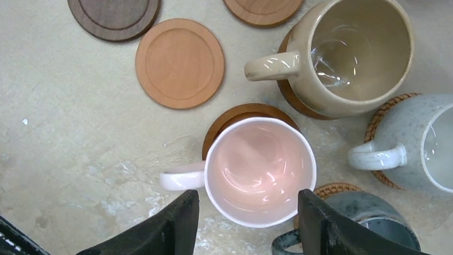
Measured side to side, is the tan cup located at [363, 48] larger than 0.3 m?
no

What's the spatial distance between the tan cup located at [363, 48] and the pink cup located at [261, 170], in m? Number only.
0.154

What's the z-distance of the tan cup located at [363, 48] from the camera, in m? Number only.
0.286

